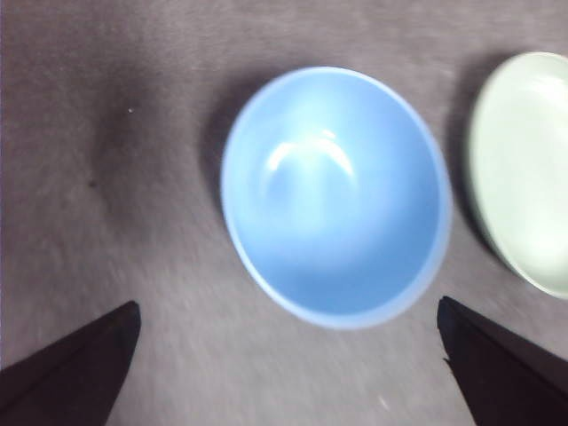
(1) Along the gripper's pointing direction, would the bowl located at (x=335, y=201) lie beyond a 7 cm advance?
Options: No | Yes
Solution: Yes
(2) Which way is the bowl located at (x=335, y=201) from the gripper, left or right?
Options: right | left
Solution: right
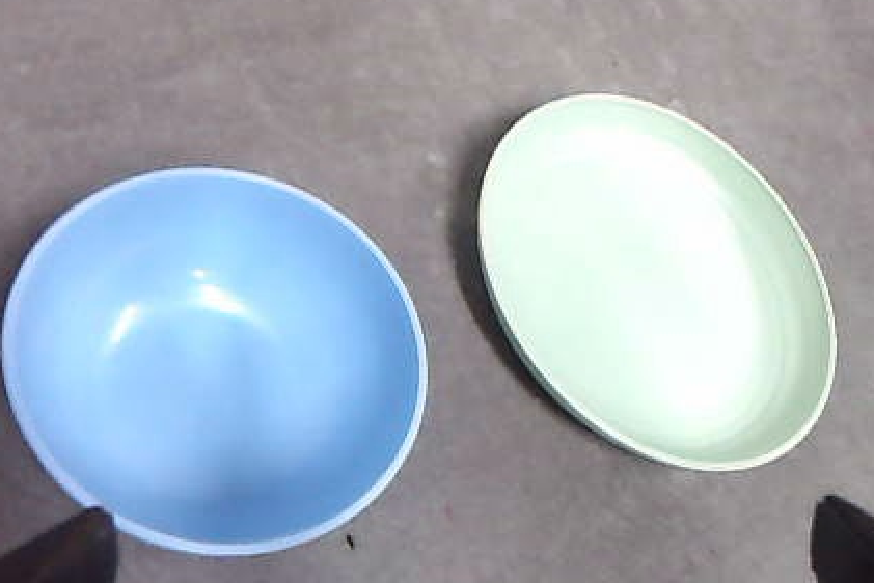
(3) Along the gripper's pointing direction, would the bowl located at (x=214, y=347) lie beyond a 42 cm advance?
Options: Yes | No
Solution: No
(4) Which way is the bowl located at (x=214, y=347) from the gripper, left or right?
Options: right | left
Solution: left
